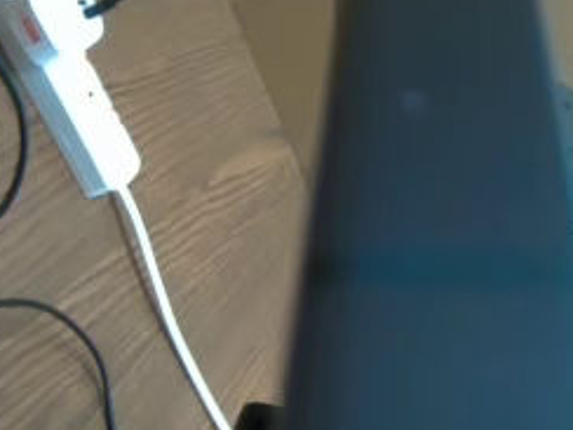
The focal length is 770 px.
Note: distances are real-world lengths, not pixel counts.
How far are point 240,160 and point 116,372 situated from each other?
0.354 meters

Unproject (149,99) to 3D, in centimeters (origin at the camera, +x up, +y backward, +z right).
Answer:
(10.6, -74.4, -12.6)

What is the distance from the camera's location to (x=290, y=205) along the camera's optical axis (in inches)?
37.82

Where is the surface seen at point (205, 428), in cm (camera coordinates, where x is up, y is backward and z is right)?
(-18.4, -65.1, -6.9)

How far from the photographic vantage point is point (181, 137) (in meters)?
0.776

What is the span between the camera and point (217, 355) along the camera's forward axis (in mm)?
707

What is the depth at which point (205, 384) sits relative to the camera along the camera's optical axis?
664 millimetres

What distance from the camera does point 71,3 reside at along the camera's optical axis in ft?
1.883

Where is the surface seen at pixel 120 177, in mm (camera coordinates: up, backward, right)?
(28, -618, -127)

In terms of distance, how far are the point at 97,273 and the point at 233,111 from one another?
0.356 meters

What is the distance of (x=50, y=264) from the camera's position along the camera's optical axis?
1.808 ft

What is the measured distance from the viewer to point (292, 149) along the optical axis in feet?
3.354

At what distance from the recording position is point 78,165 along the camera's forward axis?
0.601 m

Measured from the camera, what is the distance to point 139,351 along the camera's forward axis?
0.607 m
